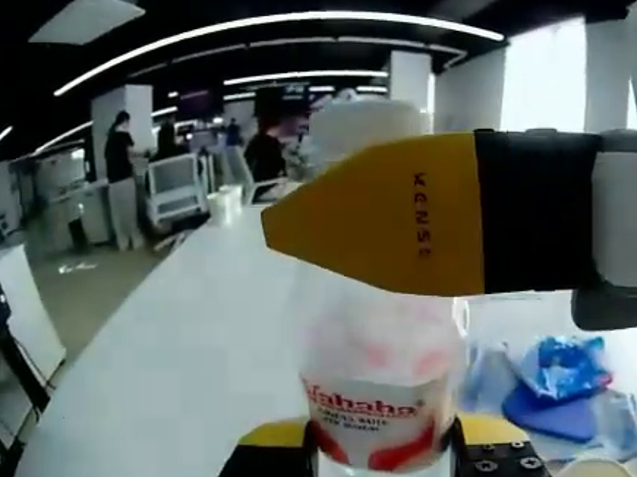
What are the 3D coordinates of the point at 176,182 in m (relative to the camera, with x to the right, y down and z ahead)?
(-1.217, -0.507, 2.433)

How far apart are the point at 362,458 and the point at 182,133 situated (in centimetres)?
366.9

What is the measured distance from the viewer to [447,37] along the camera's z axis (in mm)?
4012

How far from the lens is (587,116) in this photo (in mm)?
2032

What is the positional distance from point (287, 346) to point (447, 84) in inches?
258.03

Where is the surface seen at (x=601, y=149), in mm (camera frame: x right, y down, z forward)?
(42, -16, 32)

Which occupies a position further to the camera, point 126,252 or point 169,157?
point 126,252

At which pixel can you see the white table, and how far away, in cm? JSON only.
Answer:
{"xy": [170, 365], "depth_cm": 33.0}

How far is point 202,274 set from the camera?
0.565 meters

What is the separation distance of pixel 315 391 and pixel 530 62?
14.663ft

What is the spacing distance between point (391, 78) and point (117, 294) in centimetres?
527.0

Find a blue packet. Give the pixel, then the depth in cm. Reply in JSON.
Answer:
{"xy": [557, 372], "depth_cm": 23.0}

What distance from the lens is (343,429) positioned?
8.4 cm

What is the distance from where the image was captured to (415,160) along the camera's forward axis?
0.044 meters

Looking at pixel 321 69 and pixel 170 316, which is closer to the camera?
pixel 170 316

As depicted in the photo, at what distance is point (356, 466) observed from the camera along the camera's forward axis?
0.086 m

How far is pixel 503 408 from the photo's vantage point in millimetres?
220

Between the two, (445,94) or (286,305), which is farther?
(445,94)

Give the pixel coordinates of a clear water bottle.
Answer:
(381,401)

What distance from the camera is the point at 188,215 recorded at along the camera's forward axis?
8.950 ft
